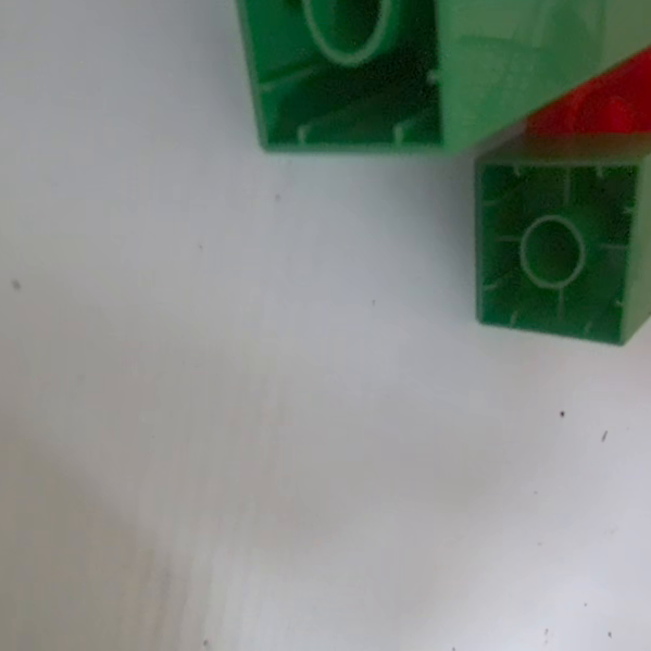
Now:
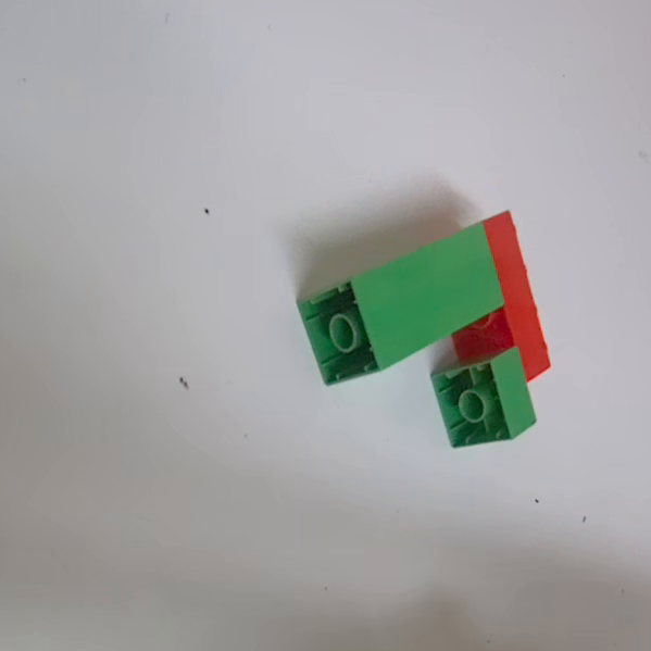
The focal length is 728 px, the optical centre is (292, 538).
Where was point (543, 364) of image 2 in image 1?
out of view
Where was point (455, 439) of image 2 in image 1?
[489, 308]
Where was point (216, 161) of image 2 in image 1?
out of view
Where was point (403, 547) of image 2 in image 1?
[367, 523]
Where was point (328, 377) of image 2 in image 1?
[279, 126]
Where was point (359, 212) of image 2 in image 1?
out of view
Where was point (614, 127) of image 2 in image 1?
out of view
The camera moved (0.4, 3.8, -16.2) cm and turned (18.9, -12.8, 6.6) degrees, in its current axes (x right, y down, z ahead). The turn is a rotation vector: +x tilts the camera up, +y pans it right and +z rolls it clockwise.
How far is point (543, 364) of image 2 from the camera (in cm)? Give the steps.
Match in image 1: out of view, so can't triangulate
Depth ≈ 30.4 cm
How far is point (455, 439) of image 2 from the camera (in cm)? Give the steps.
Match in image 1: (489, 308)
Lens distortion: small, but non-square pixels can throw off triangulation
Depth ≈ 31.3 cm
